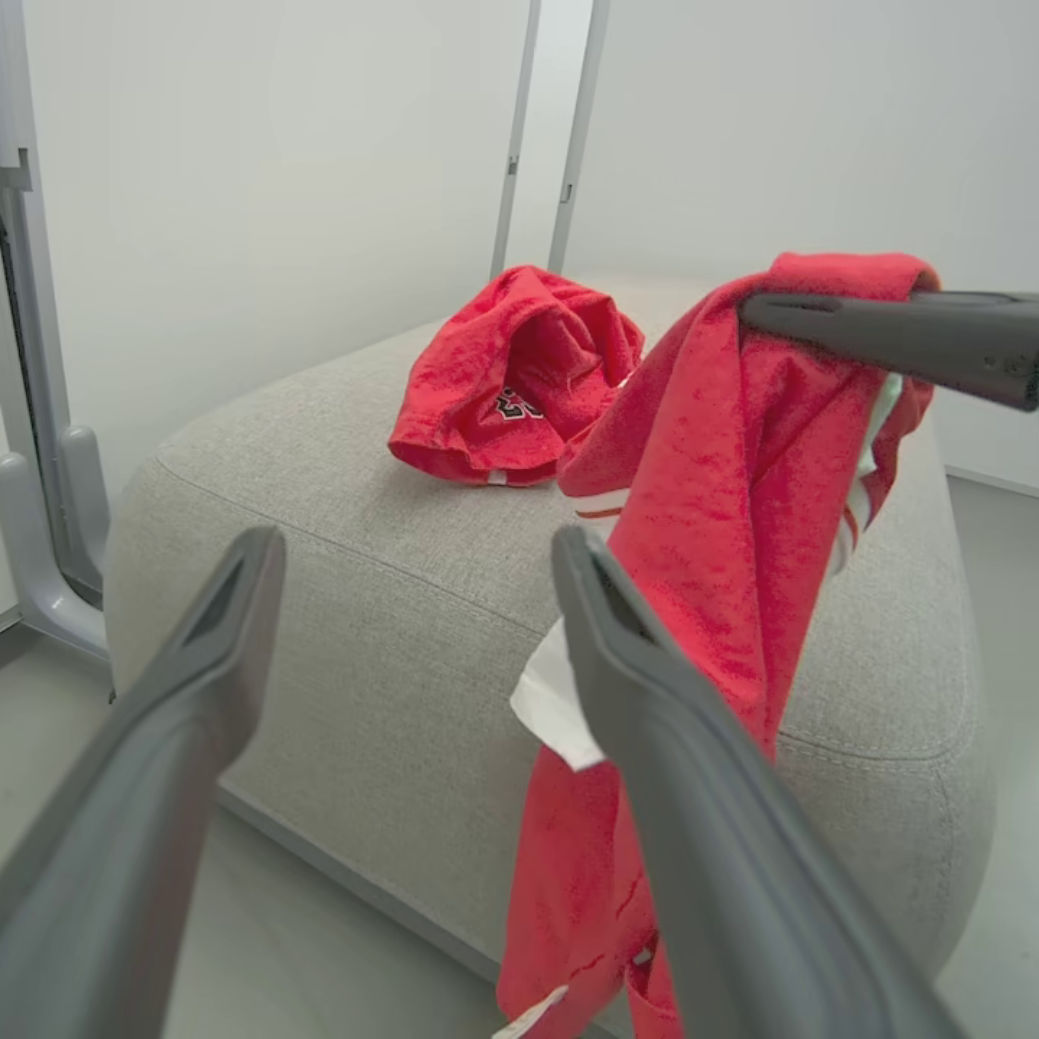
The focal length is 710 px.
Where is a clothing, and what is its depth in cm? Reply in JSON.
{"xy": [528, 358], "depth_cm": 42.8}
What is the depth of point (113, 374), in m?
0.74
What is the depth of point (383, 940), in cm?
54.0
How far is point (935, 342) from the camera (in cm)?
18.3
